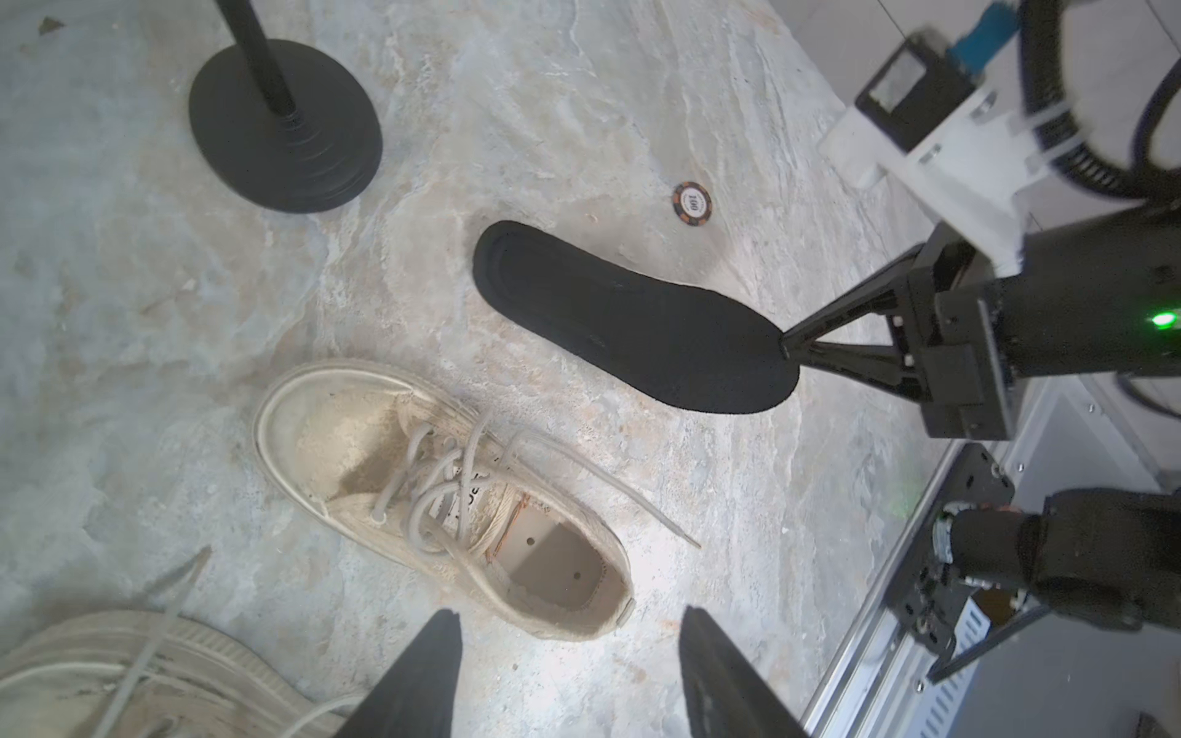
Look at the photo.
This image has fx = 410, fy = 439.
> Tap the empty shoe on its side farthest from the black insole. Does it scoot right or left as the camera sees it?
Right.
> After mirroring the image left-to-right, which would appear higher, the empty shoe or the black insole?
The black insole.
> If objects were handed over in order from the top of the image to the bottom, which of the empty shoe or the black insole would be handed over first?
The black insole.
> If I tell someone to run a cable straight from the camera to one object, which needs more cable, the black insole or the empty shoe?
The black insole.
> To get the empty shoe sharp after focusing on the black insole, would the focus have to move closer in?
Yes.
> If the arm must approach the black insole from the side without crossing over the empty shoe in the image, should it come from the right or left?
Right.
